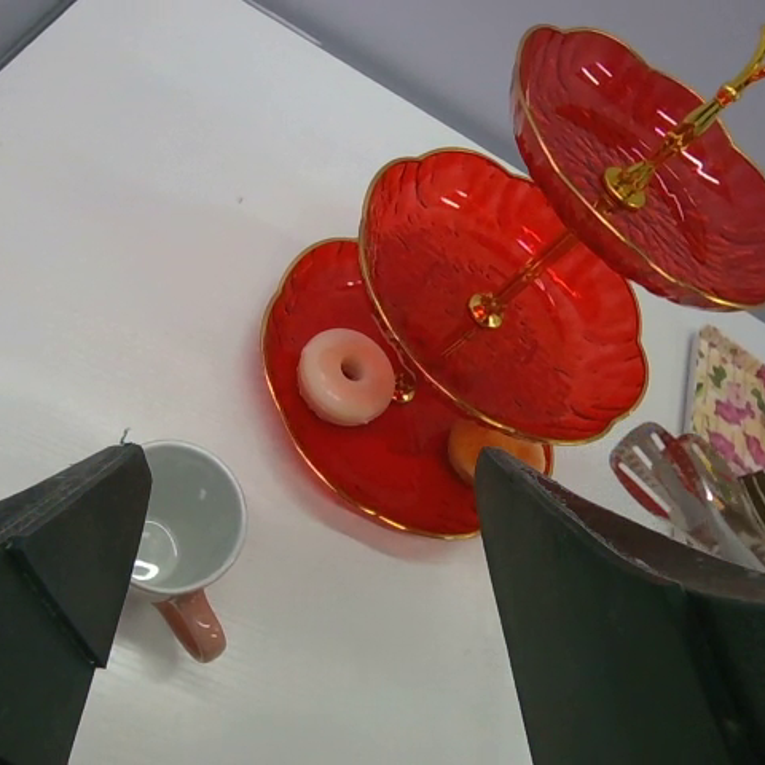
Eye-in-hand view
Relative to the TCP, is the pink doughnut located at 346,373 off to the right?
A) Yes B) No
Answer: A)
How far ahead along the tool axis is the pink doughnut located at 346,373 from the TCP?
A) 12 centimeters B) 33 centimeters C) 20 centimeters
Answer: C)
